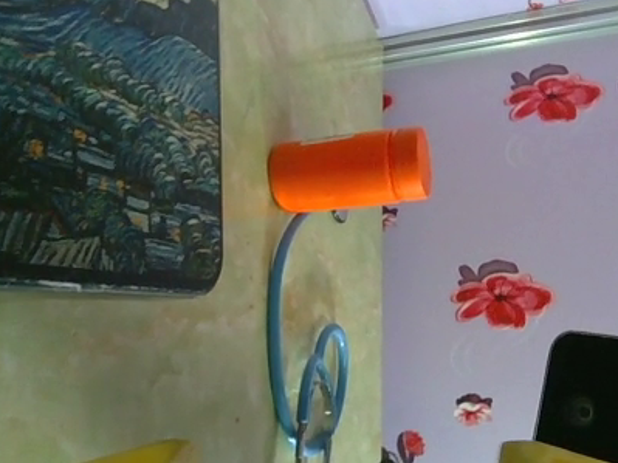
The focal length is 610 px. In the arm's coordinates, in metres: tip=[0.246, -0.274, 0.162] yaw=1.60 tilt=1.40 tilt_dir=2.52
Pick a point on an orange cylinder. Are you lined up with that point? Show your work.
Orange cylinder: at (367, 169)
Where the gripper would land if it went straight down: (21, 435)
Gap right in the image ≈ 0.256 m
Gap up in the image ≈ 0.195 m
Image right, in the arm's axes = (cos(yaw), sin(yaw)) = (cos(1.60), sin(1.60)) = (-0.029, 1.000)
Image up, in the arm's axes = (-sin(yaw), cos(yaw)) = (-1.000, -0.029)
Move = gap right × image right + gap up × image up = 0.256 × (-0.029, 1.000) + 0.195 × (-1.000, -0.029) = (-0.202, 0.250) m
Target = tip + move = (0.246, -0.274) + (-0.202, 0.250) = (0.044, -0.024) m
Distance to move = √((-0.202)² + 0.250²) = 0.321 m
Lined up (within 0.02 m)? 0.321 ≥ 0.02, so no
